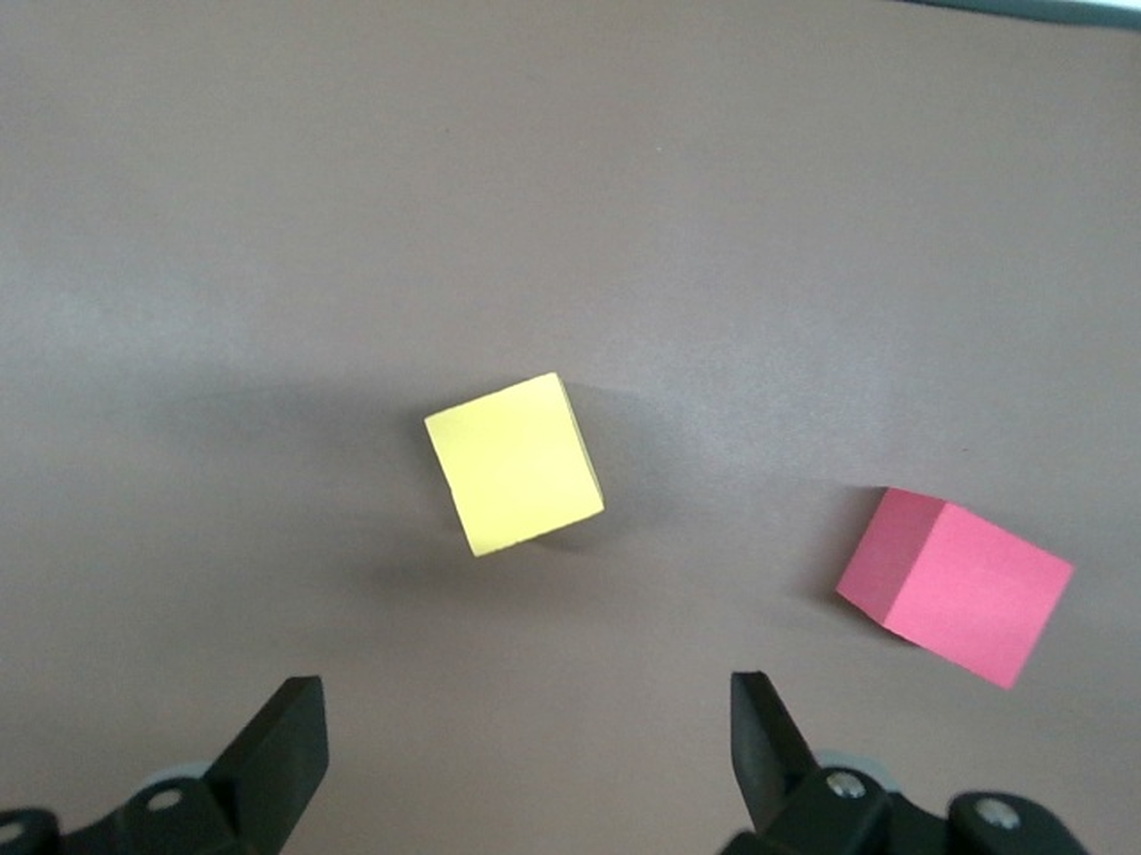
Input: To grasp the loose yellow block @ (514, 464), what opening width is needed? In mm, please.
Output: In reality, the loose yellow block @ (514, 464) is 60 mm wide.
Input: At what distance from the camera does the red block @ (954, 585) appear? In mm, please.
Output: Seen from the camera, the red block @ (954, 585) lies at a depth of 285 mm.
